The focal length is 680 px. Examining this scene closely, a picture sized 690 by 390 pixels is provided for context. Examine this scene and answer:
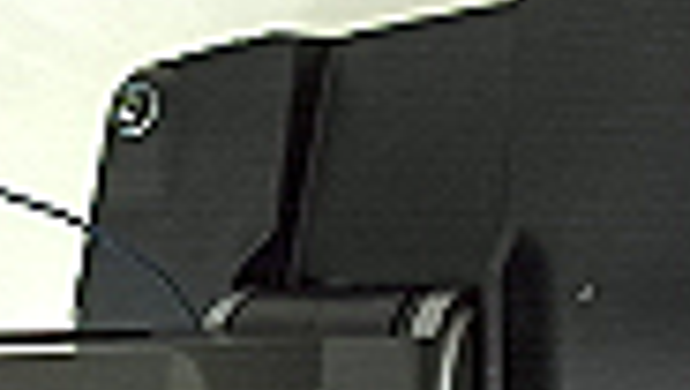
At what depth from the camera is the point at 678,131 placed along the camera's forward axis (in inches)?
16.17

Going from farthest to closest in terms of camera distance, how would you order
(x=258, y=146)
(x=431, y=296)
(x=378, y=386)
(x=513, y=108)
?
(x=258, y=146)
(x=513, y=108)
(x=431, y=296)
(x=378, y=386)

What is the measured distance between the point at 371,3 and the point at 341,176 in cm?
38.6

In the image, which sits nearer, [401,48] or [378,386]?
[378,386]

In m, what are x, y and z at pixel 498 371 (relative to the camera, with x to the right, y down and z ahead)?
(0.089, 0.102, 0.383)

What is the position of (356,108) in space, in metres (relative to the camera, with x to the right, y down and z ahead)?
(0.011, -0.074, 0.590)

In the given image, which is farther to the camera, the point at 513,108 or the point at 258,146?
the point at 258,146

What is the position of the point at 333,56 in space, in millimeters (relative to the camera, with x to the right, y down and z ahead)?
(-9, -125, 620)

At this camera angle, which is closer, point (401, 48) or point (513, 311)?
point (513, 311)

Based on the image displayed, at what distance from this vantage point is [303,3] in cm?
92.9

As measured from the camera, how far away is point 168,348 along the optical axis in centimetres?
22.8

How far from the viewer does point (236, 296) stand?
1.492ft

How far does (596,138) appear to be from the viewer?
429mm

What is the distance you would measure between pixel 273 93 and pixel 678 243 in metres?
0.344

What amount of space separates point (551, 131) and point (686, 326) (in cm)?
14.7

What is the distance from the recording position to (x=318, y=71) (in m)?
0.607

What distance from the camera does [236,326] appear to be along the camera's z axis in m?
0.431

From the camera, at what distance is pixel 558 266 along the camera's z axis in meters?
0.416

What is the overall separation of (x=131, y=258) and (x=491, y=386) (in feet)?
1.191

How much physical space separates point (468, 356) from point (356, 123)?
0.266 meters

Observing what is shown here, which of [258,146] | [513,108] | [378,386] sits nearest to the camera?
[378,386]

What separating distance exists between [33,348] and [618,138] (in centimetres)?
35.3

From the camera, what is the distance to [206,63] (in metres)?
0.642
